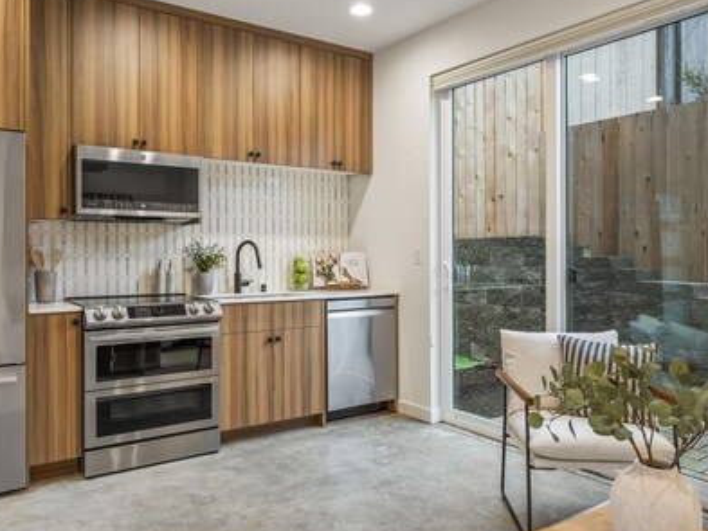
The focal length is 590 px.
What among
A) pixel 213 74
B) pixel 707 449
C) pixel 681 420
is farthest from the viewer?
pixel 213 74

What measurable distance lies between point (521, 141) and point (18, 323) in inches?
120

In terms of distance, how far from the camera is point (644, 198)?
3.13m

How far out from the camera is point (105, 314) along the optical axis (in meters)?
3.25

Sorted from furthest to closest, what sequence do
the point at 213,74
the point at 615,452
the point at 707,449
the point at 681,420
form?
the point at 213,74 > the point at 707,449 > the point at 615,452 > the point at 681,420

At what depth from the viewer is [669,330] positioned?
304 cm

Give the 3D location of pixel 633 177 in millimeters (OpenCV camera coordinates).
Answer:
(1472, -470, 3178)

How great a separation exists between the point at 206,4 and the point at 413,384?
9.77ft

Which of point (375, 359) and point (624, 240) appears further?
point (375, 359)

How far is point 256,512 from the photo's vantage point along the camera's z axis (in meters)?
2.83

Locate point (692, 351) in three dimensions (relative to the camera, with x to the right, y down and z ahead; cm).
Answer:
(163, 41, 295)

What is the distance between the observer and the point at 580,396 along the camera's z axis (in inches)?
60.8

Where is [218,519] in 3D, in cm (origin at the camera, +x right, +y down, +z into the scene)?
(-62, 116, 276)

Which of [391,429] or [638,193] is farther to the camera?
[391,429]

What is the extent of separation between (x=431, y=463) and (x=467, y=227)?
161 cm

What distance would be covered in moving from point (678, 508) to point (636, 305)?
1862 mm

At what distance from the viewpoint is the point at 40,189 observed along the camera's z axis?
3.34m

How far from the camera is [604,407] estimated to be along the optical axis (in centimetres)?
152

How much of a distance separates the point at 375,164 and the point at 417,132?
51 cm

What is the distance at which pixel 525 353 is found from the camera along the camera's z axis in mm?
3029

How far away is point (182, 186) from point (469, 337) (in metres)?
2.20

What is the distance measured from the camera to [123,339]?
10.9ft
